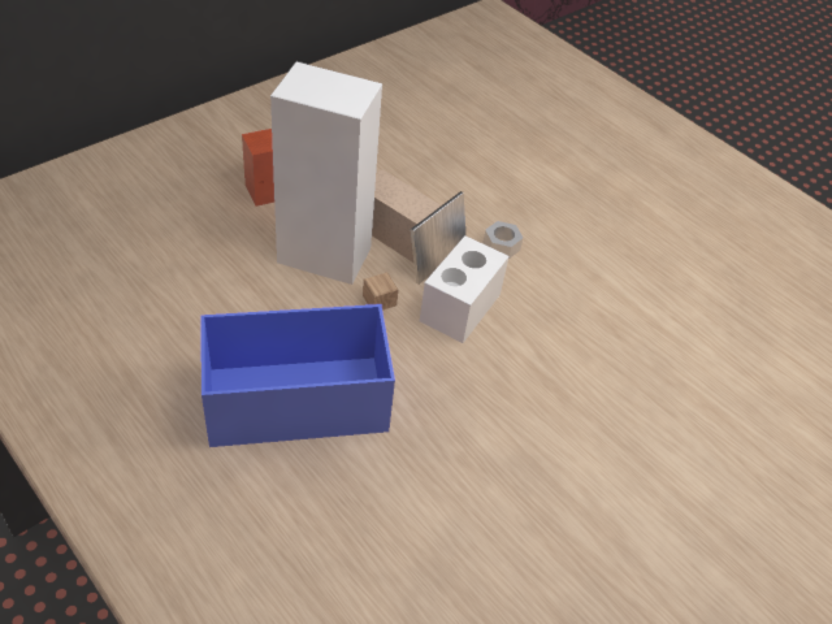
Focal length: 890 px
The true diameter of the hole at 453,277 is 27 millimeters.
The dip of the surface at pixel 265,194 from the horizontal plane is 90°.
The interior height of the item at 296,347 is 78 millimeters.
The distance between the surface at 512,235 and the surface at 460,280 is 133 millimeters.
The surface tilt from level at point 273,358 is 89°.
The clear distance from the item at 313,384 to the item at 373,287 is 59 millimeters.
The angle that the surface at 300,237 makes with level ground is 90°.
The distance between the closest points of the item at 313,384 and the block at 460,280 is 69 millimeters.
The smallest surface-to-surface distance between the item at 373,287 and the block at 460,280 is 31 millimeters.
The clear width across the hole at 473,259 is 27 millimeters.
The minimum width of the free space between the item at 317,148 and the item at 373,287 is 19 millimeters.
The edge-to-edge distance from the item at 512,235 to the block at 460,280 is 48 millimeters.
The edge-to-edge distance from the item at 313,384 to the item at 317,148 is 103 millimeters.
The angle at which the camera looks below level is 48°.
